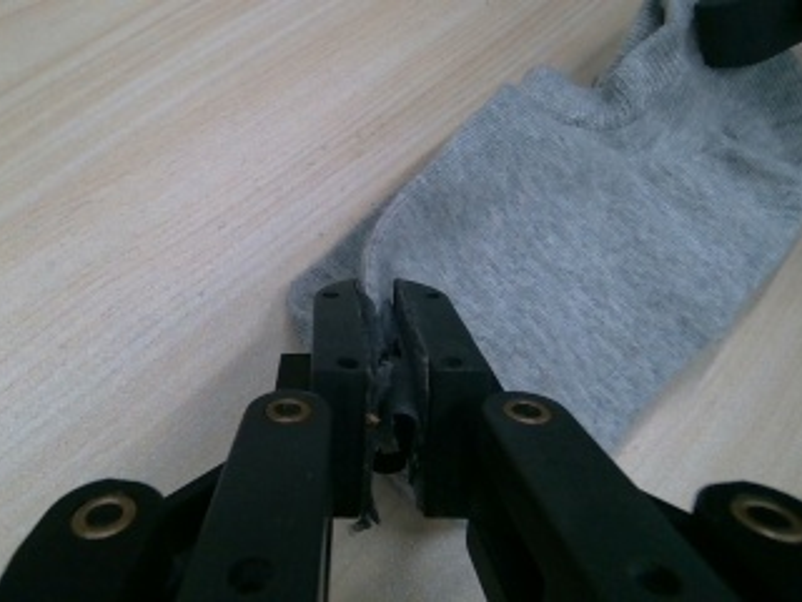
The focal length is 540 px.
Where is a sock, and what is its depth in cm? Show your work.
Location: (597, 219)
Opposite edges: (473, 119), (693, 353)
Apparent span = √((693 - 473)² + (353 - 119)²) = 321 px
True span ≈ 8.1 cm
Distance = focal length · true span / apparent span = 540 · 8.1 / 321 = 13.6 cm
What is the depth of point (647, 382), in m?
0.116
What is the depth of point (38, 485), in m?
0.106
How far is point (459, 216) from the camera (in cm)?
11.9
